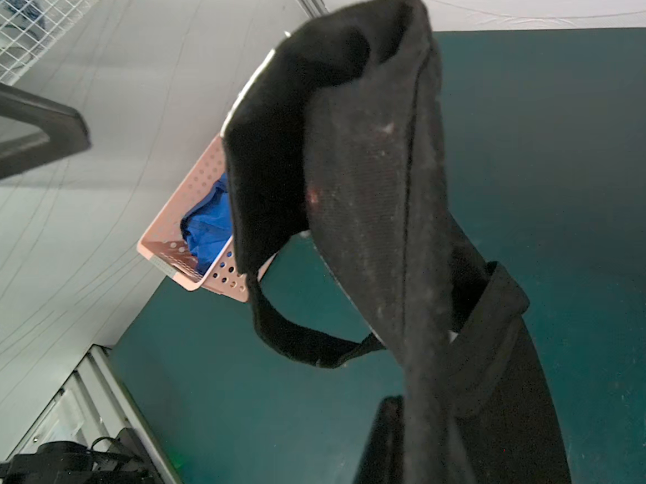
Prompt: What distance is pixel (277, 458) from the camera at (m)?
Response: about 0.445 metres

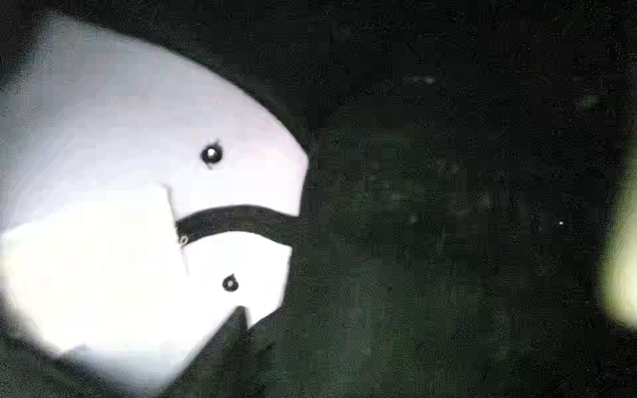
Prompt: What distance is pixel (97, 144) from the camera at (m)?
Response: about 0.085 metres

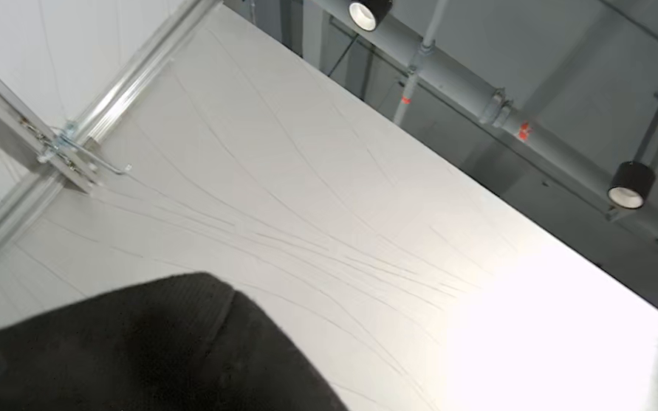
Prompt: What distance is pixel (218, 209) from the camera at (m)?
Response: about 0.806 metres

